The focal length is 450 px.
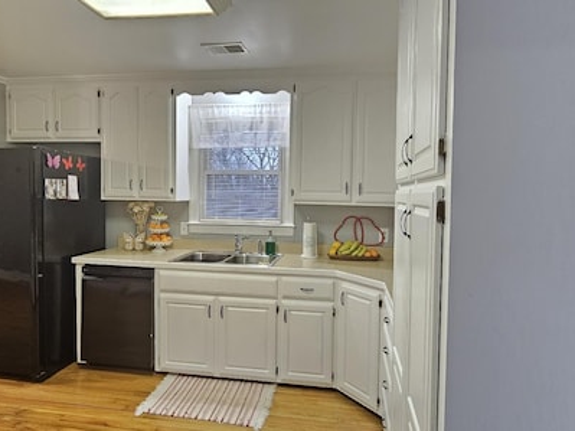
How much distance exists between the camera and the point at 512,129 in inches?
32.3

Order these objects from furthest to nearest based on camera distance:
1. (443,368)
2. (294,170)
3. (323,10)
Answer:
(294,170)
(323,10)
(443,368)

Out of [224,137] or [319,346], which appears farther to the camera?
[224,137]

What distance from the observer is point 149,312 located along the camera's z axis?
319 centimetres

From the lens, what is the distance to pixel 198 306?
10.2 ft

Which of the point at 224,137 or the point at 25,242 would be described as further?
the point at 224,137

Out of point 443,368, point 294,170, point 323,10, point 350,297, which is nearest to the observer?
point 443,368

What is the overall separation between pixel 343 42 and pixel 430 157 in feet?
6.28

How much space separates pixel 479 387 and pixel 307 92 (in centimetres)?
279

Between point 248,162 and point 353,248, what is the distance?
113 centimetres

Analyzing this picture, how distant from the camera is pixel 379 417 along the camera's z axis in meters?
2.69

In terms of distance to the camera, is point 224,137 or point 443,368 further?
point 224,137

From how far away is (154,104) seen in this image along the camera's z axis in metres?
3.54

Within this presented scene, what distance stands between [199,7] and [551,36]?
1.53 meters

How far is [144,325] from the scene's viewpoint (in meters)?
3.21

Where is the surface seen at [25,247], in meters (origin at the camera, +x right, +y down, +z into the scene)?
(-1.75, 0.21, 3.05)

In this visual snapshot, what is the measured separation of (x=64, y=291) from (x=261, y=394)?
1.62 m

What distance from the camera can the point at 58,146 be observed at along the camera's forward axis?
3.88 m

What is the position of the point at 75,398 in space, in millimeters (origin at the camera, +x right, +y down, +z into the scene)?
(-1339, 1158, 2888)

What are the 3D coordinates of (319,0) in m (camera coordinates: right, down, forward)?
(0.15, -1.01, 2.13)

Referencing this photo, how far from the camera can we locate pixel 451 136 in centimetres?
85

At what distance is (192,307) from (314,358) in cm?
90

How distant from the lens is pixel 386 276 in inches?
104
